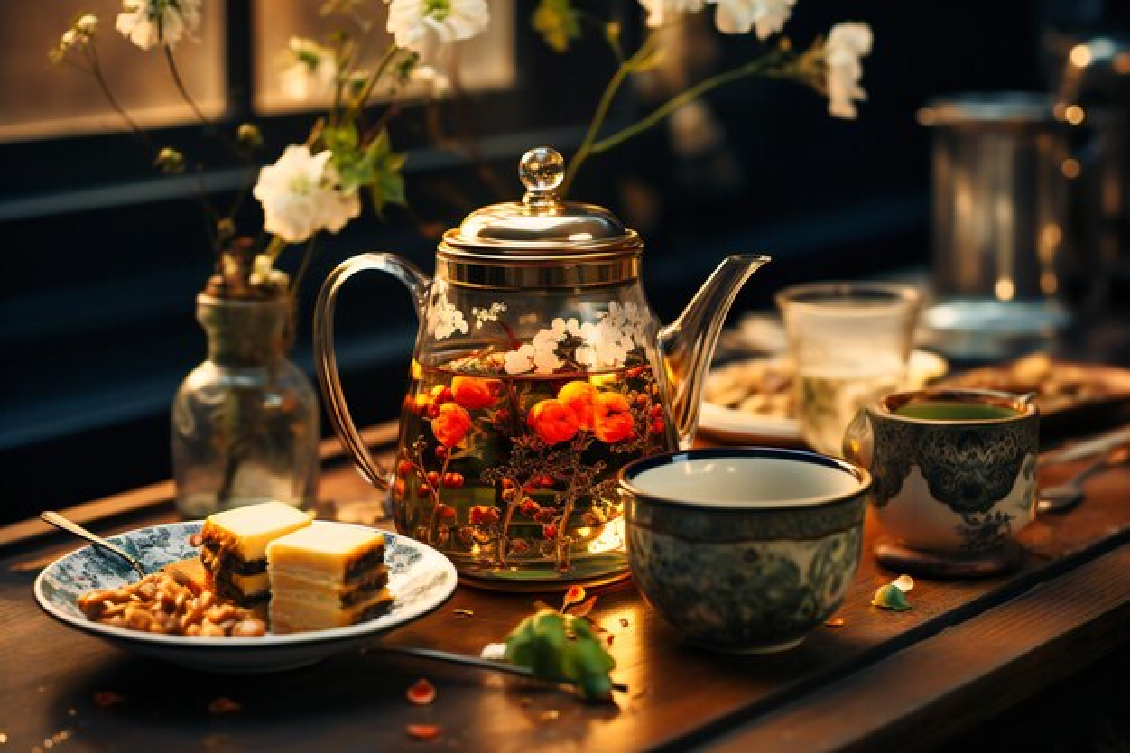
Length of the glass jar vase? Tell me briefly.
Around 0.102 metres, longest side.
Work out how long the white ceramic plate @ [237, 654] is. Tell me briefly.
Somewhere around 0.174 metres.
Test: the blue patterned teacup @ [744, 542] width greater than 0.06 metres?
yep
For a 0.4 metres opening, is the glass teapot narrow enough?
yep
